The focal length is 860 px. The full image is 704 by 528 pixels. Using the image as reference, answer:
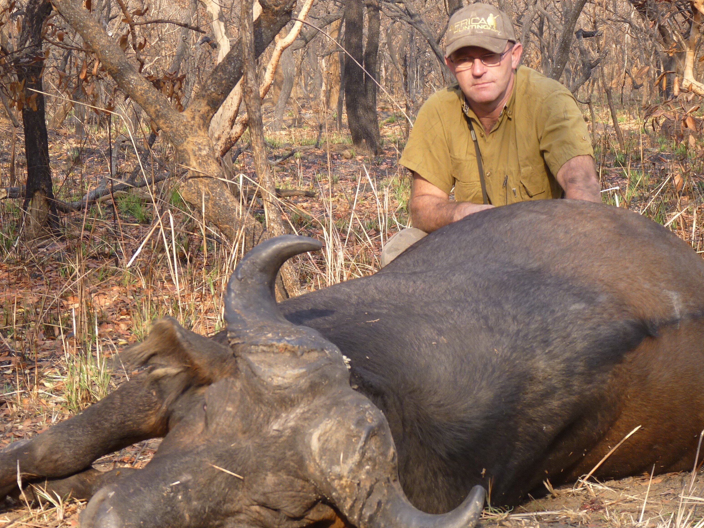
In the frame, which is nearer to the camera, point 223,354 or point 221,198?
point 223,354

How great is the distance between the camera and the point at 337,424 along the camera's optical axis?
2.36 meters

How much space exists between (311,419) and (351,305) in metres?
0.87

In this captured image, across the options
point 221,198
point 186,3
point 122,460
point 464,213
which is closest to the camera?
point 122,460

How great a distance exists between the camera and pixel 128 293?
590 centimetres

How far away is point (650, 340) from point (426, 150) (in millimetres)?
1964

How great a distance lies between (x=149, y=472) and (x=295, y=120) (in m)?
14.7

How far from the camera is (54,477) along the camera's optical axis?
3037mm

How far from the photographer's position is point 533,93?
15.3ft

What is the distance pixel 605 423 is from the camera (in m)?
3.25

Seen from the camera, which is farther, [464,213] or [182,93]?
[182,93]

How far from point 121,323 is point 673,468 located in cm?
355

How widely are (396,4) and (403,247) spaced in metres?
12.0

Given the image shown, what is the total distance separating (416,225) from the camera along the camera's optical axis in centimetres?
489

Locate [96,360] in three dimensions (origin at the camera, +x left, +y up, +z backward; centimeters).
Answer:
(134, -51, -455)

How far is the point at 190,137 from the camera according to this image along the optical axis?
5523mm

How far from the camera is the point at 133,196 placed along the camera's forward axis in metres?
8.28

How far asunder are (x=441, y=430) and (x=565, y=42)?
277 inches

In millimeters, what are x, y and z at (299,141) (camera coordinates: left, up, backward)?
(863, 2014, -14285)

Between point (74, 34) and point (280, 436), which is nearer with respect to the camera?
point (280, 436)

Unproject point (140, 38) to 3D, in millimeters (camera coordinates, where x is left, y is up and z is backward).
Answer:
(3925, 4200, -16224)

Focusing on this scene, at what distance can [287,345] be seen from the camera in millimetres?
2443

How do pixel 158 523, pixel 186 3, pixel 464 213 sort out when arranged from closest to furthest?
pixel 158 523 < pixel 464 213 < pixel 186 3
